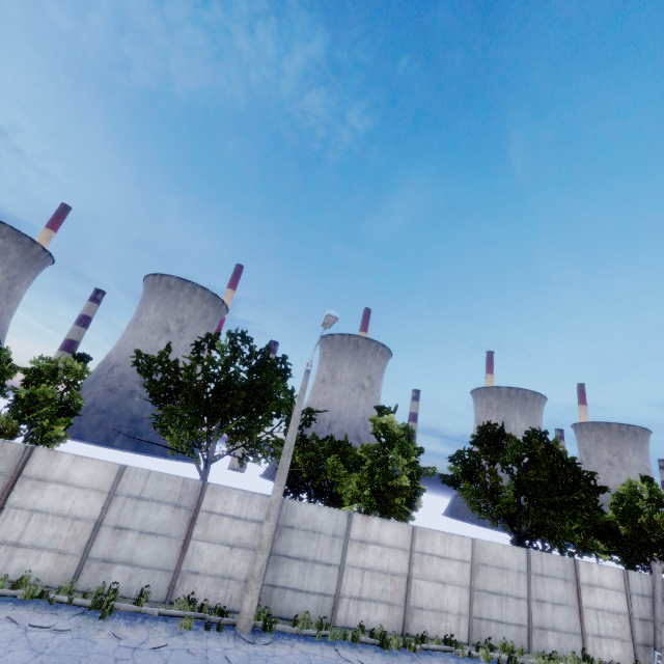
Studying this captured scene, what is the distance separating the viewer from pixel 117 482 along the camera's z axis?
11.5 m

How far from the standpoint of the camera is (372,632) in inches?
485

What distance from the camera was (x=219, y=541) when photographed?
1184 cm

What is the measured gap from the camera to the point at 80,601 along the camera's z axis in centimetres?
967

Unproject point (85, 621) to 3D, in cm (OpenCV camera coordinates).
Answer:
(-666, 784, 898)

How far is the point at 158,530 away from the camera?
37.6 ft

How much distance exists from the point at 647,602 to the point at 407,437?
13.4 m

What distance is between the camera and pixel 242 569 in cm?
1178

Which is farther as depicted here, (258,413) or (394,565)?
(258,413)

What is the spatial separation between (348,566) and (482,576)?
241 inches

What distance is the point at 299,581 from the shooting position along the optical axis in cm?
1216

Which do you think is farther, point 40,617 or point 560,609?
point 560,609

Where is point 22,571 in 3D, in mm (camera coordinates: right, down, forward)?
(-9503, 7338, 10188)

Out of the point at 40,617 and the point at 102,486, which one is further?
the point at 102,486

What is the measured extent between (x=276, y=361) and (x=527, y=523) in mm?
18090

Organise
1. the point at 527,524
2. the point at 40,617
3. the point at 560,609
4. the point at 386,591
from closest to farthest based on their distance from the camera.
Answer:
the point at 40,617 < the point at 386,591 < the point at 560,609 < the point at 527,524

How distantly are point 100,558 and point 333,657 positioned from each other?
316 inches

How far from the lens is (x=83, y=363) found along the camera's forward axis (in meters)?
16.9

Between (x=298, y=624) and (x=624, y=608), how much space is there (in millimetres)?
15866

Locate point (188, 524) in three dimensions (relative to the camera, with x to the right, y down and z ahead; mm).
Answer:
(-5089, 6816, 11758)

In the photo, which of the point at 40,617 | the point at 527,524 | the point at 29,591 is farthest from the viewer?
the point at 527,524

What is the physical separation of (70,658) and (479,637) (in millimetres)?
14076

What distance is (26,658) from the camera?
722 cm
